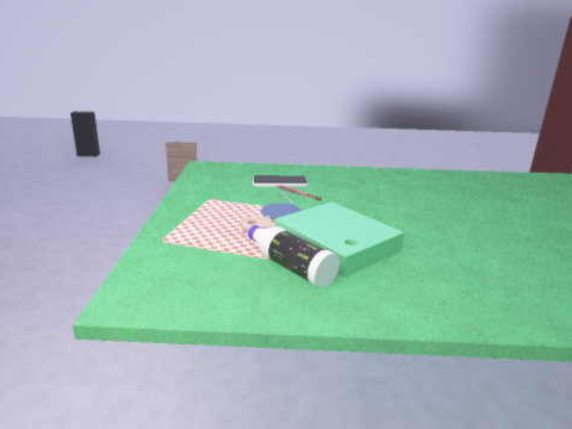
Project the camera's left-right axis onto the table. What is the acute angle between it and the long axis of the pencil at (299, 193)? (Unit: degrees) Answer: Approximately 38°
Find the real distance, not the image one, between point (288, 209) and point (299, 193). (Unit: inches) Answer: Approximately 4.3 in
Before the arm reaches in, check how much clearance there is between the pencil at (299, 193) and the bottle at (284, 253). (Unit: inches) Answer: Approximately 10.9 in
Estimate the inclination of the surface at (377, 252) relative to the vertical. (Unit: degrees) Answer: Approximately 1°
